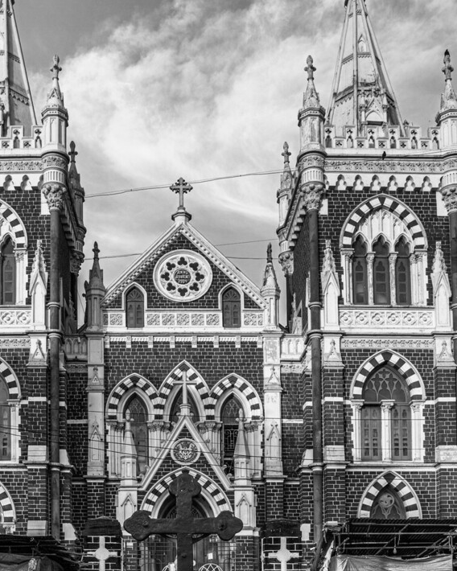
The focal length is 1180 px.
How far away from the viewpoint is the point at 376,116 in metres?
42.2

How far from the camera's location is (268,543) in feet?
109

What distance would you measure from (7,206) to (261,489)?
41.7ft

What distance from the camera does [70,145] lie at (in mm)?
47046

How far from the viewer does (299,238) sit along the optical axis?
4332 centimetres

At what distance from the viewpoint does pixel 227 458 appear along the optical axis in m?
39.0

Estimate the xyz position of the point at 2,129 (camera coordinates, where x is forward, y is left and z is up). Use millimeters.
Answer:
(40843, 7895, 5457)

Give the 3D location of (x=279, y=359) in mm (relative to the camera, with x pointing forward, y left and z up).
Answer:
(39481, -1713, -2496)

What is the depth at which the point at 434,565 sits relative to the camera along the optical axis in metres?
28.9

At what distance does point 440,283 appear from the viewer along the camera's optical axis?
39243 millimetres

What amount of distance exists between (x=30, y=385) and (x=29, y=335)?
1.70 meters

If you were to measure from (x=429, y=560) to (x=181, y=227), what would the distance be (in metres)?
16.1

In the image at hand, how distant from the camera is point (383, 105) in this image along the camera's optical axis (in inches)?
1672

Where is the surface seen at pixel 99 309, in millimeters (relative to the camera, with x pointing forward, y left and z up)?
(39639, 4364, -802)

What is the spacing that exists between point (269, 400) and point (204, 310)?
12.2 ft

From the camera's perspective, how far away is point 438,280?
39337mm

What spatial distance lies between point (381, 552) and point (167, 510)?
9.24 metres

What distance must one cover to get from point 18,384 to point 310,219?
36.7 ft
